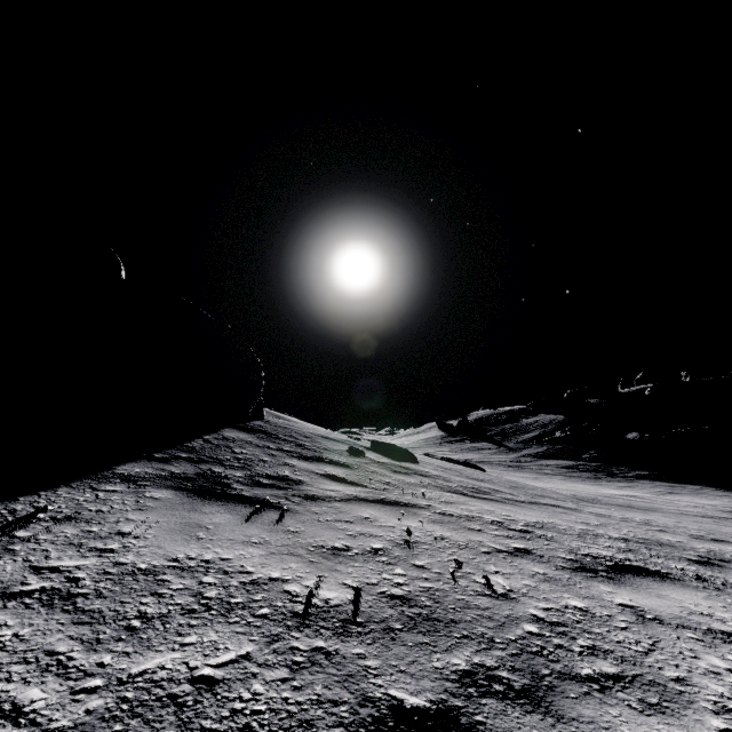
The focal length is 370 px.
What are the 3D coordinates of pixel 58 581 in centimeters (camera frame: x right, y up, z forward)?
(-137, -96, 164)

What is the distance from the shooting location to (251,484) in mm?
4094

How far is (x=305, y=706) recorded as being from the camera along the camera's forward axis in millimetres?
1114

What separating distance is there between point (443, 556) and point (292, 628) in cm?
141

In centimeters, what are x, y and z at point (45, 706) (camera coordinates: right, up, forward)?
(-88, -93, 100)

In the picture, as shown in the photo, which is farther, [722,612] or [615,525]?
[615,525]

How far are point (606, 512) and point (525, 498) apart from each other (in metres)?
1.41

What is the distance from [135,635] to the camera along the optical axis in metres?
1.34

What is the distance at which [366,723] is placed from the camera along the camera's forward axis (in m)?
1.08

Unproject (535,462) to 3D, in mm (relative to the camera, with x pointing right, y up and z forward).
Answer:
(15372, -8747, 33125)

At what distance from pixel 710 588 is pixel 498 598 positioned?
206 centimetres

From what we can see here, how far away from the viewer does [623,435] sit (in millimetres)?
35312

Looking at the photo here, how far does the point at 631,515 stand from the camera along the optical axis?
7.36 m

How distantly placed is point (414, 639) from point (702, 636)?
1.60m

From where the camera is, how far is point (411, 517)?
11.8ft

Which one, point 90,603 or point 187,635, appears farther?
point 90,603

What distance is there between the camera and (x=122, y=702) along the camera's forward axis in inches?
41.1

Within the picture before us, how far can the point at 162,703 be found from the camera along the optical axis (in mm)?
1057

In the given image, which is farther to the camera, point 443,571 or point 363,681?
point 443,571

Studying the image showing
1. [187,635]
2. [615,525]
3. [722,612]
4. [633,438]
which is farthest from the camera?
[633,438]

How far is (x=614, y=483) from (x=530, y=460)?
10.5 meters

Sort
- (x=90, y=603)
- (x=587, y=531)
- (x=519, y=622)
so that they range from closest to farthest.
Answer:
(x=90, y=603), (x=519, y=622), (x=587, y=531)

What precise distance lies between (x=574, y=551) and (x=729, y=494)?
27101mm
